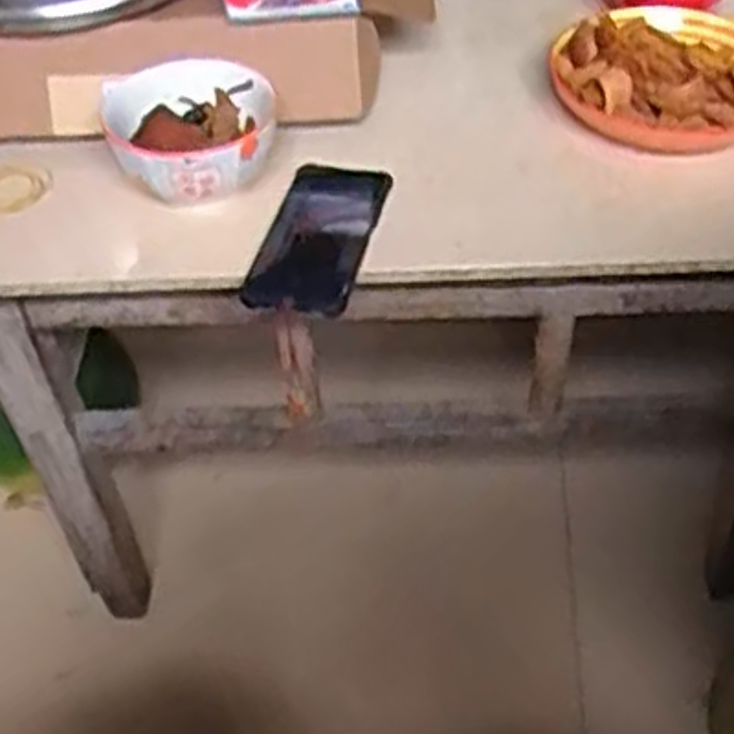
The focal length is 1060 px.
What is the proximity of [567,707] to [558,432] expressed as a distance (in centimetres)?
31.5

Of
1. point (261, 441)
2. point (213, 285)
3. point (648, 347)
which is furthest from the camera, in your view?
point (648, 347)

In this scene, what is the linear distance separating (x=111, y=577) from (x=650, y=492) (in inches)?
26.26

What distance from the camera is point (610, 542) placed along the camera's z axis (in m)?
1.28

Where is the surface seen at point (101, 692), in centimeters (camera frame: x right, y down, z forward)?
(-28.4, 34.9, 114.4)

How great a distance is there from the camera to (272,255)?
33.55 inches

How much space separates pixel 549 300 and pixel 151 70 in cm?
36.5

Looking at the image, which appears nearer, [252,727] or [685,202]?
[685,202]

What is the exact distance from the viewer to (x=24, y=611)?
3.978 feet

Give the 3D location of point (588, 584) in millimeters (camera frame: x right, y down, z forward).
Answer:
(249, 245, 1179)

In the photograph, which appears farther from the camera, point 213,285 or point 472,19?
point 472,19

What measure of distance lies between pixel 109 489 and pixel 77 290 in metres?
0.29

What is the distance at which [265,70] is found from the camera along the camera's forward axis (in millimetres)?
878

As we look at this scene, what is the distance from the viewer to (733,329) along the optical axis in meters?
1.28

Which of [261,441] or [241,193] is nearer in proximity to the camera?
[241,193]

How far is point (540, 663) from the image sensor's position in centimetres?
109.1

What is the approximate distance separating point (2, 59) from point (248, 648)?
64.3 centimetres

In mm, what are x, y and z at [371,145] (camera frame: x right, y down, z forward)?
(4, -184, 887)

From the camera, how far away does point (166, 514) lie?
124.8 cm

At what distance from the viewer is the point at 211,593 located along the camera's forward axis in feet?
3.93

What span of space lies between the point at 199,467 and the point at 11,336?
1.495 feet

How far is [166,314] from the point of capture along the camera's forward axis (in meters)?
0.84

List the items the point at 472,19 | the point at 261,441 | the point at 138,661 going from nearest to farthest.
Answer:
the point at 261,441, the point at 472,19, the point at 138,661
